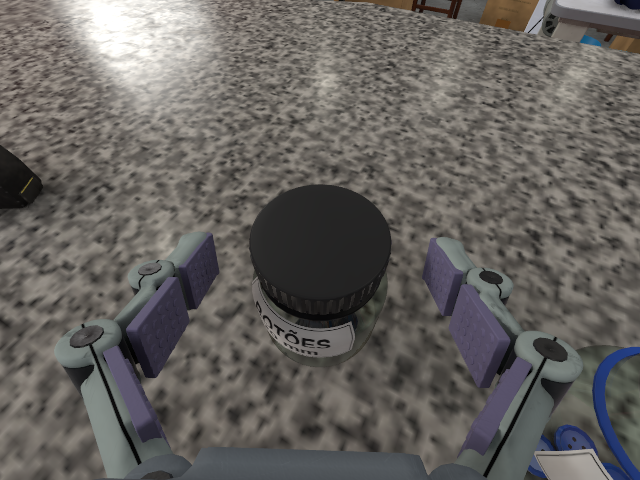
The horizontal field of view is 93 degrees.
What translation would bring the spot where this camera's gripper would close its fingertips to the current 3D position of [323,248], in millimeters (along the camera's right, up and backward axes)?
(1, 5, 15)

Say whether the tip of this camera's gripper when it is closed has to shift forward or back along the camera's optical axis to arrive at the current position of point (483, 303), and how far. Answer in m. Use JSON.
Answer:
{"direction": "back", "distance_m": 0.042}

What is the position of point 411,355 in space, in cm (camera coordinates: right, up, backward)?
(5.7, -7.2, -18.7)

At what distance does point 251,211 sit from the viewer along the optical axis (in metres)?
0.25

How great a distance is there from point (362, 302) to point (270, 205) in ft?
0.20

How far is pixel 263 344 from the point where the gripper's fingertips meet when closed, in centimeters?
8.4

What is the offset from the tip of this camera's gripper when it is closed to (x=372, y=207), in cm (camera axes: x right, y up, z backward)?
(2.4, 2.4, 0.2)

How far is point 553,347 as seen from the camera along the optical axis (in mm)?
81

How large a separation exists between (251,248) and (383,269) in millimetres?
55

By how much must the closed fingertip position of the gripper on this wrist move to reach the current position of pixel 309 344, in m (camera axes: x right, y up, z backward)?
(-0.005, -0.040, -0.001)

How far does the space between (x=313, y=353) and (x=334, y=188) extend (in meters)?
0.08

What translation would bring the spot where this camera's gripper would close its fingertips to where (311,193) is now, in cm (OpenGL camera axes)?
(-0.4, 3.1, -0.3)

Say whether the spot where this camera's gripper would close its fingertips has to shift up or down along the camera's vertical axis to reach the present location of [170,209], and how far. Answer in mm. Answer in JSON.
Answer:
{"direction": "up", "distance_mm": 35}

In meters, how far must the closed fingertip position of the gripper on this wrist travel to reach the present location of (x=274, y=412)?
0.10

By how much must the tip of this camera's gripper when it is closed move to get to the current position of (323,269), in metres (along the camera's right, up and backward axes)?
(0.001, -0.003, 0.020)

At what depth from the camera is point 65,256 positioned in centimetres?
22.8

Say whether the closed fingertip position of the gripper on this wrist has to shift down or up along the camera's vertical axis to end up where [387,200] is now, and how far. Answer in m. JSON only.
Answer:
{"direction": "up", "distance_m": 0.043}

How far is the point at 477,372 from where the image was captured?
3.77 inches

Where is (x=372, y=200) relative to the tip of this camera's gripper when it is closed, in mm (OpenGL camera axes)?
(45, 43, -121)

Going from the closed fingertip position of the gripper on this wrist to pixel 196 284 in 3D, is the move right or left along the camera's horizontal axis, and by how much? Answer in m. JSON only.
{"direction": "left", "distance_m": 0.050}
